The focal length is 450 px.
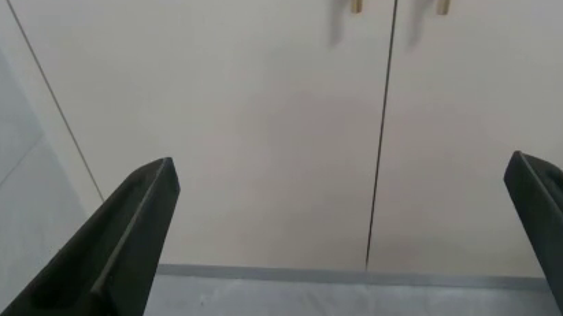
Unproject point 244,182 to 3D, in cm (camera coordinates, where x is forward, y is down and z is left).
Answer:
(65.1, 3.7, 5.2)

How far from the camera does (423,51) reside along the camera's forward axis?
1.633 feet

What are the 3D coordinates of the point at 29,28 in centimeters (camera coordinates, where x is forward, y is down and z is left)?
(52.0, -14.2, 27.6)

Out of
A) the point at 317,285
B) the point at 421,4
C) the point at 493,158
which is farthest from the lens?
the point at 317,285

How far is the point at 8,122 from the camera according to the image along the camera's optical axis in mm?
557

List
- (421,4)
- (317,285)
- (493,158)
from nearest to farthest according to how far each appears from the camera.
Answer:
(421,4), (493,158), (317,285)

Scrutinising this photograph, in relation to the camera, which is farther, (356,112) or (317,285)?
(317,285)

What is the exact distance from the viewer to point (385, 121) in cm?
56.3

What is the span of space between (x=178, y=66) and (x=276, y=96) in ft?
0.39

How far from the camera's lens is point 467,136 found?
56.5 centimetres

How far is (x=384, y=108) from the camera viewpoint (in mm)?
552

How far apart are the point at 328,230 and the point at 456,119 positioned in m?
0.27

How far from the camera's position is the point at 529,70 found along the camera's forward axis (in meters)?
0.50

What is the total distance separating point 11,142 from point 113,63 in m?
0.16

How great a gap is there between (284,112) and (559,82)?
0.33 metres

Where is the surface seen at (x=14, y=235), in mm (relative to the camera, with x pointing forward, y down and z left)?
(564, 97, 327)

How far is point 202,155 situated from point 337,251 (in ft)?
0.93

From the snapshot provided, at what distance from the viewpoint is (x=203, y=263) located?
30.90 inches

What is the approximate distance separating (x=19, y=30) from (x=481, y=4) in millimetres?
500

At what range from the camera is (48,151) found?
0.63 meters

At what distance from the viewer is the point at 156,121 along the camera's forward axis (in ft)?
1.94

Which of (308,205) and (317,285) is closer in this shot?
(308,205)

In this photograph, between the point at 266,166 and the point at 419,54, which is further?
the point at 266,166
